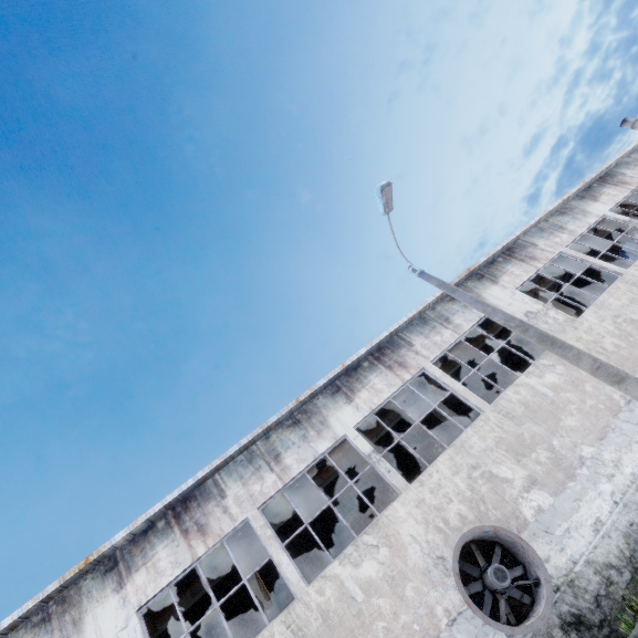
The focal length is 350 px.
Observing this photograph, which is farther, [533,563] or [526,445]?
[526,445]

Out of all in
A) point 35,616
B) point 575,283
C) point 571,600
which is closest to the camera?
point 571,600

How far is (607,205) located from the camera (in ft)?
63.9

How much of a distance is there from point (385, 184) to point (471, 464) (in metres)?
8.94

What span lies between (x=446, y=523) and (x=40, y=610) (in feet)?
39.2

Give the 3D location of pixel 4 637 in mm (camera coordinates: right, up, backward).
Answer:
(-8797, -8931, -9335)

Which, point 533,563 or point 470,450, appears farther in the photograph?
point 470,450

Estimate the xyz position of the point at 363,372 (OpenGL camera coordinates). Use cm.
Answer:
(172, -215, -1402)

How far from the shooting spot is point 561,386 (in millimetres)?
12593

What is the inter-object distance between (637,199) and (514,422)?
22.1 metres

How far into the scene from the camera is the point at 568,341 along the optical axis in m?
13.9

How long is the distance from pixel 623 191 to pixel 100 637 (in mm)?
29468

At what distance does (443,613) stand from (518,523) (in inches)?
124

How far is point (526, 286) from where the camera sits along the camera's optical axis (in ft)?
79.6

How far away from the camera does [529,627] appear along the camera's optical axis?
7.91m

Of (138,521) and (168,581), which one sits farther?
(138,521)

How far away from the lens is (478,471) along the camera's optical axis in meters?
10.9

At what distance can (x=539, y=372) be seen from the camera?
13.1m

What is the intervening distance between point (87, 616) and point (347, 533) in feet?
66.5

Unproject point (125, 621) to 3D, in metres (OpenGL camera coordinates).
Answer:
(-5.33, -8.35, -9.28)

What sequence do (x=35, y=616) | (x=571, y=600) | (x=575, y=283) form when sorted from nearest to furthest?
(x=571, y=600) → (x=35, y=616) → (x=575, y=283)

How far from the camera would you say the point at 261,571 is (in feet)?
66.5

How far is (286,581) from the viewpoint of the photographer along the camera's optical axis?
9.66 m
